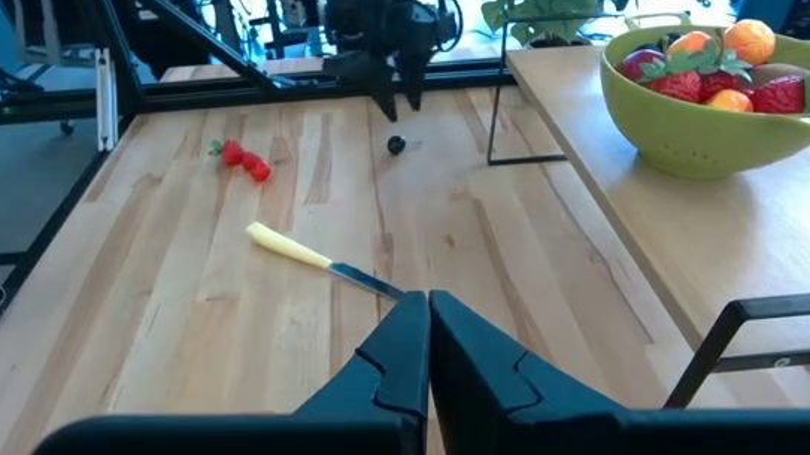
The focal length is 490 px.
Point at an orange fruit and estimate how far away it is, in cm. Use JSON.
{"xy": [748, 36], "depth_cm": 29.1}
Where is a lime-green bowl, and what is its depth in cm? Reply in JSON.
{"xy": [701, 142], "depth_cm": 29.2}
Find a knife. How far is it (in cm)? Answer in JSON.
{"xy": [264, 236], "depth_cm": 51.7}
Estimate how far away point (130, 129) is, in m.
0.737
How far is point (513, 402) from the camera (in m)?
0.061
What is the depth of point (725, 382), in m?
0.379
